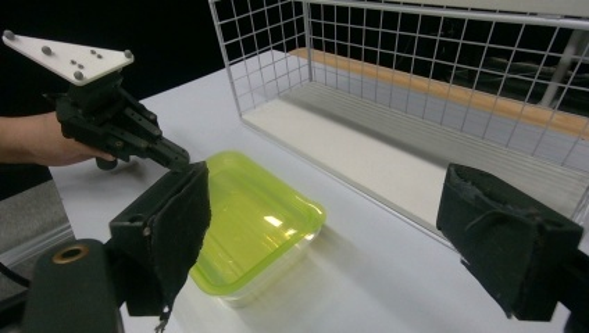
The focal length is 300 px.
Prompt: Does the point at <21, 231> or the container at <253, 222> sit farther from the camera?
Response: The point at <21, 231>

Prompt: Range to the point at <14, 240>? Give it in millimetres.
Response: 1118 mm

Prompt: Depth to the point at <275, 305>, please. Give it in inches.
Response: 9.6 in

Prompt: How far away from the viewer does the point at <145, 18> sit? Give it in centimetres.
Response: 99.8 cm

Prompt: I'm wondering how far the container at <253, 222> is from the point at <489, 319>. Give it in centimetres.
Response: 21.1 cm

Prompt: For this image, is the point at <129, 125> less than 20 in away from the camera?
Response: Yes

